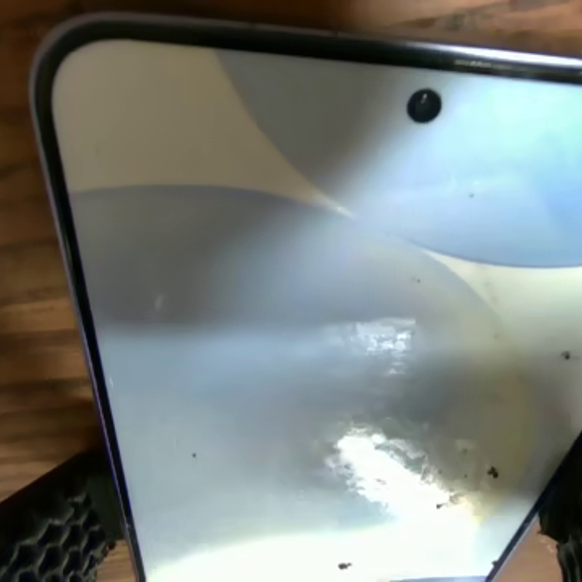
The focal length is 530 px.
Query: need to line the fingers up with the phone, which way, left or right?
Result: Right.
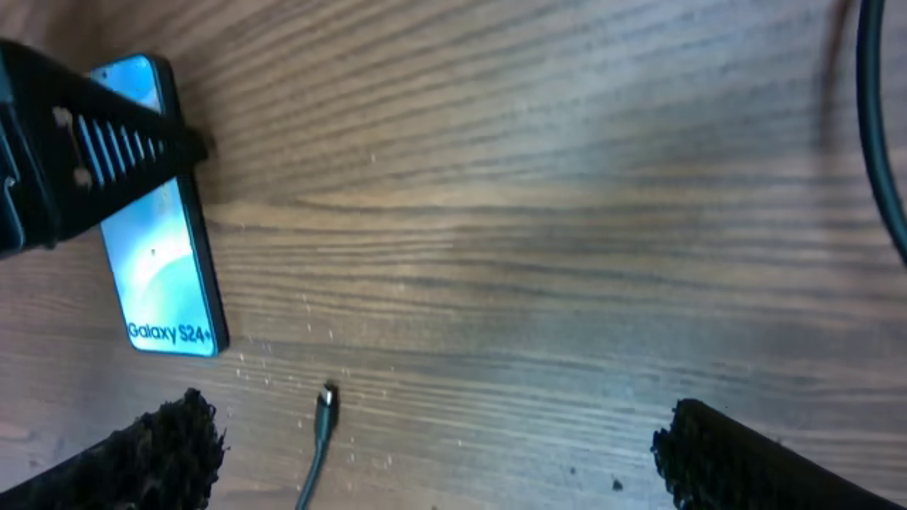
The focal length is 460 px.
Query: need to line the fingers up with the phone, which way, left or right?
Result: Left.
